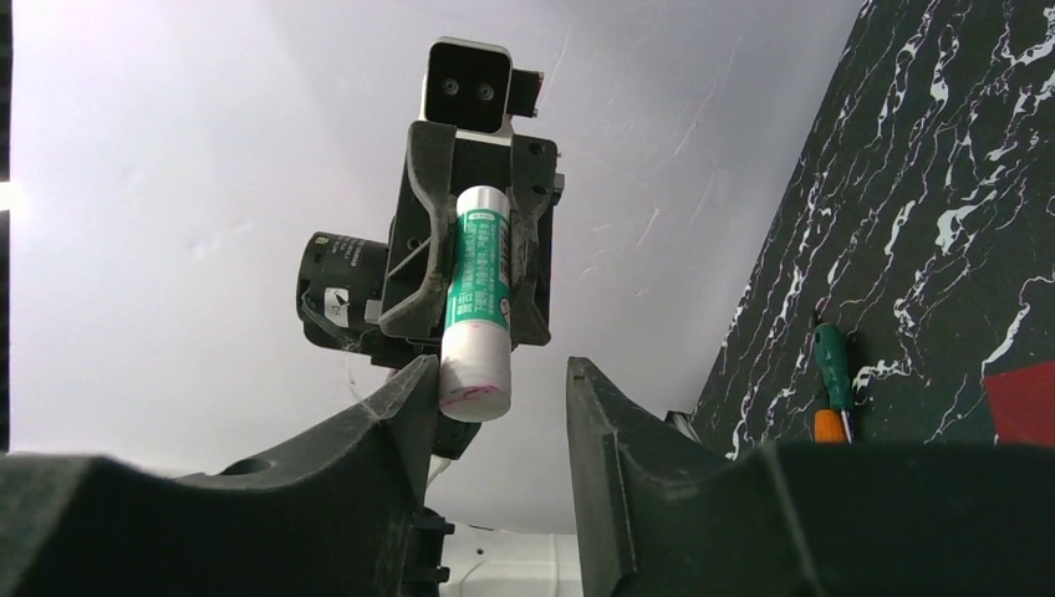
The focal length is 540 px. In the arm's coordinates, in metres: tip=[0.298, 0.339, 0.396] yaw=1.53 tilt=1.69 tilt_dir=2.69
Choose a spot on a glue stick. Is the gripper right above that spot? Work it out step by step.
Glue stick: at (474, 347)
Going straight down, the gripper lands at: (500, 367)
Offset right in the image ≈ 0.006 m (measured parallel to the ground, though from here the point appears left of the landing spot)
Offset up in the image ≈ -0.003 m
Image right, in the arm's axes = (cos(yaw), sin(yaw)) = (cos(1.53), sin(1.53)) = (0.041, 0.999)
Image up, in the arm's axes = (-sin(yaw), cos(yaw)) = (-0.999, 0.041)
Move = offset right × image right + offset up × image up = 0.006 × (0.041, 0.999) + (-0.003) × (-0.999, 0.041) = (0.003, 0.006) m
Goal = tip + move = (0.298, 0.339) + (0.003, 0.006) = (0.301, 0.345) m
Distance to move = √(0.003² + 0.006²) = 0.007 m
Lined up (within 0.02 m)? 0.007 < 0.02, so yes
